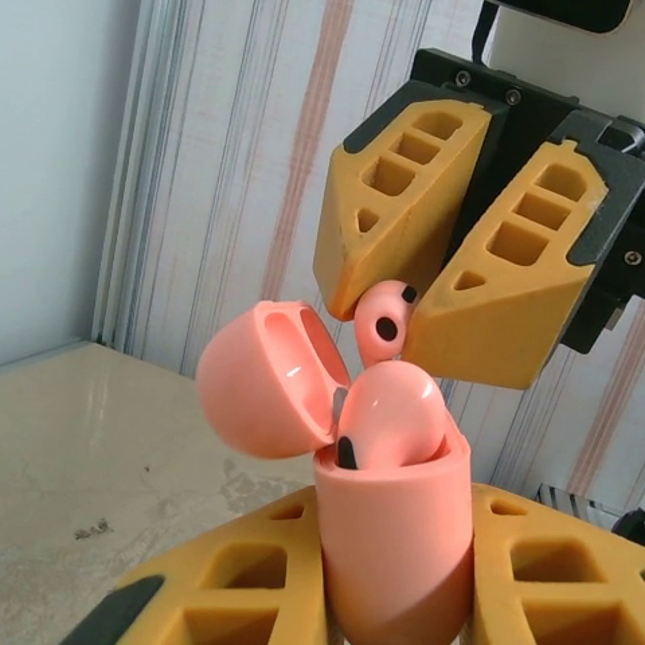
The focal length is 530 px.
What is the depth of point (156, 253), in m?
0.822
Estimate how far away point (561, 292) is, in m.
0.103
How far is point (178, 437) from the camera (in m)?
0.626
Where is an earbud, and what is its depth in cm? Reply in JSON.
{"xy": [393, 413], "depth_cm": 6.9}
